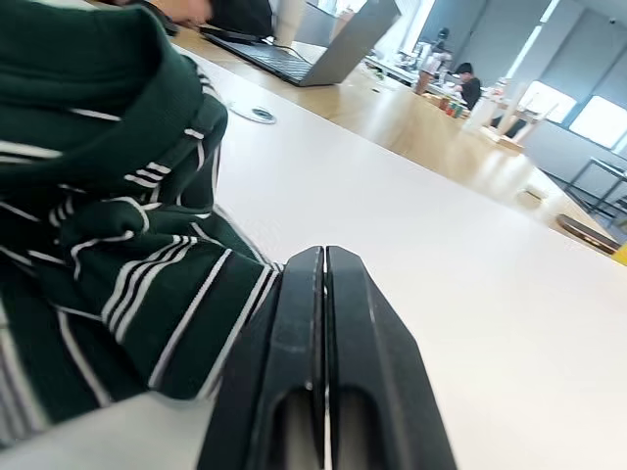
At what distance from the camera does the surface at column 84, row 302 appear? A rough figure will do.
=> Close to 0.11 meters.
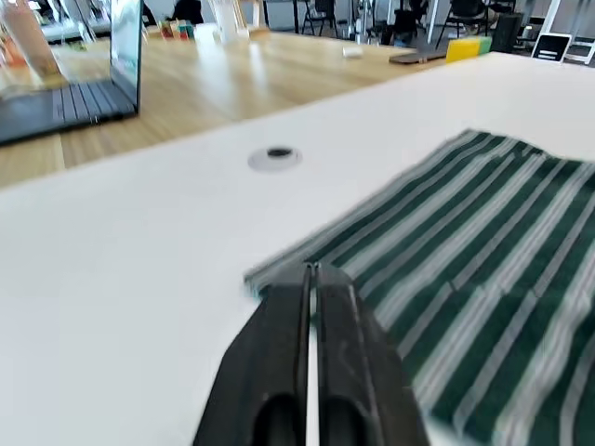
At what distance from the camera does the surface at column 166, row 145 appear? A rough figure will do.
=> Close to 0.33 meters.
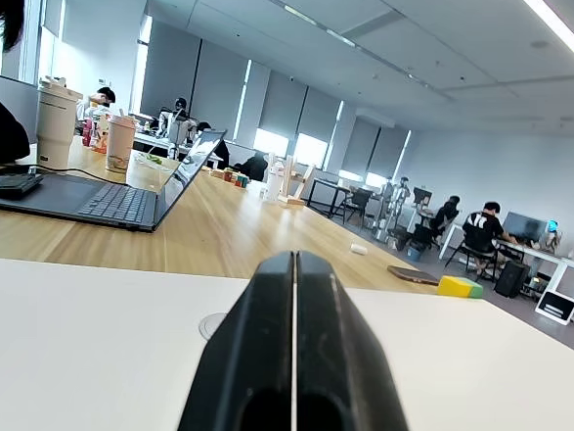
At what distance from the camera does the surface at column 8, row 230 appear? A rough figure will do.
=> Close to 0.38 meters.
